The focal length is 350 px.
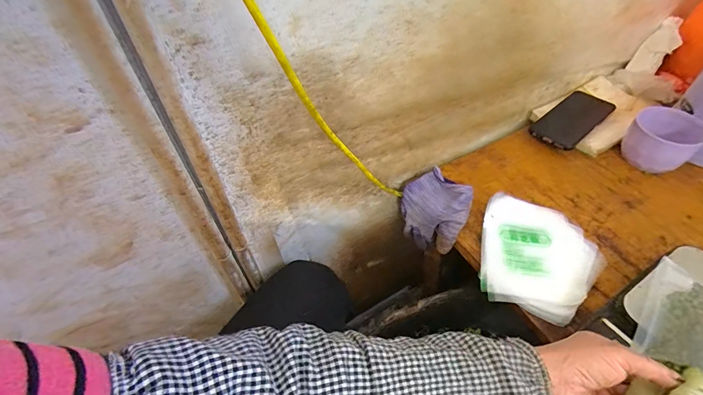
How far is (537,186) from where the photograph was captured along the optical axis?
0.565 metres

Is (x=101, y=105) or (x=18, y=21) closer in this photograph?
(x=18, y=21)

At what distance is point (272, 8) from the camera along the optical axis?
0.322 metres

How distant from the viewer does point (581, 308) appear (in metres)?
0.424

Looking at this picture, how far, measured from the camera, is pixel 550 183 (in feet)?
1.866

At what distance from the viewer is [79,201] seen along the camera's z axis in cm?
33.2

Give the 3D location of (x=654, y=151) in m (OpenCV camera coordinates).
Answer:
(0.468, -0.070, 0.544)

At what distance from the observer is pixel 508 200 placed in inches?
19.71

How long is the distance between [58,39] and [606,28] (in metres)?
0.770

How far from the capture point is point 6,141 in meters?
0.272

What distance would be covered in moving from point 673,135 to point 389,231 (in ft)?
1.527

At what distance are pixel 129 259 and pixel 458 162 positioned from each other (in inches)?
19.93

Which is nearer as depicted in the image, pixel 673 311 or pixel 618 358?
pixel 618 358

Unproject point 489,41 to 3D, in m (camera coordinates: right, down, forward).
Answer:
(0.187, -0.211, 0.476)

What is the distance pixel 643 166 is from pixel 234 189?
62.3cm

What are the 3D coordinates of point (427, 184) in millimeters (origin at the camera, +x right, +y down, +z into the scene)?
(121, -21, 559)

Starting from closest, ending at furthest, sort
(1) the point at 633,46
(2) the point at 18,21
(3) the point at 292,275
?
(2) the point at 18,21 → (3) the point at 292,275 → (1) the point at 633,46

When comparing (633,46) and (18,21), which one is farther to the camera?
(633,46)

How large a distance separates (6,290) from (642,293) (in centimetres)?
65.0

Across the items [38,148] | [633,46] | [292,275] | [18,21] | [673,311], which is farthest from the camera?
[633,46]

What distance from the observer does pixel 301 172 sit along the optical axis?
0.461 m

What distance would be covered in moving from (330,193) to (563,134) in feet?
1.364

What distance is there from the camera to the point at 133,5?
0.786 feet
